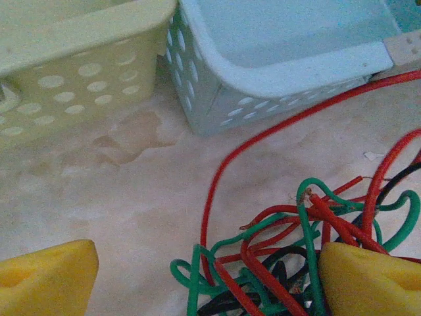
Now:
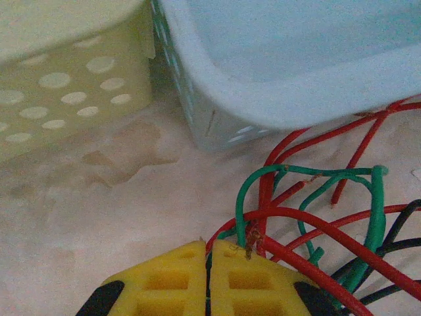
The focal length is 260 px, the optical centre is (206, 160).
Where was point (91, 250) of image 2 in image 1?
[103, 219]
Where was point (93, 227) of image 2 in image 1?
[104, 199]
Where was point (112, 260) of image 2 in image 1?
[122, 227]
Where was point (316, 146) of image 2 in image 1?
[289, 132]
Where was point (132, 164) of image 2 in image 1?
[137, 147]
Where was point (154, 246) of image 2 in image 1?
[158, 215]
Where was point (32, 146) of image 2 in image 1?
[50, 130]
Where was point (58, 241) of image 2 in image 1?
[74, 212]
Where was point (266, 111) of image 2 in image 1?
[255, 85]
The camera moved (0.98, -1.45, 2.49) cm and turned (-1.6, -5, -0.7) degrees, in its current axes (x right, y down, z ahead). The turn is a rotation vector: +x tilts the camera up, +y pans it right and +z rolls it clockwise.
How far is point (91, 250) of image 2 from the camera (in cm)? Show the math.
Match in image 1: (103, 219)
Lens distortion: small
Without the rotation = (103, 219) rotated by (1.6, 5, 0.7) degrees = (128, 209)
Disparity in y = 209 - 250 = -41 px
Pixels from centre = 209 - 160 = 49 px
Depth = (focal length · move down - pixels from centre · move ahead) / disparity = (260 · (-1.45) - 49 · 2.49) / (-41) = (-377 - 122.01) / (-41) = -499.01 / (-41) = 12.2 cm
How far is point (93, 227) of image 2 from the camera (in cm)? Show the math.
Match in image 1: (104, 199)
Lens distortion: small
Without the rotation = (104, 199) rotated by (1.6, 5, 0.7) degrees = (129, 189)
Disparity in y = 189 - 227 = -38 px
Pixels from centre = 189 - 160 = 29 px
Depth = (focal length · move down - pixels from centre · move ahead) / disparity = (260 · (-1.45) - 29 · 2.49) / (-38) = (-377 - 72.21) / (-38) = -449.21 / (-38) = 11.8 cm
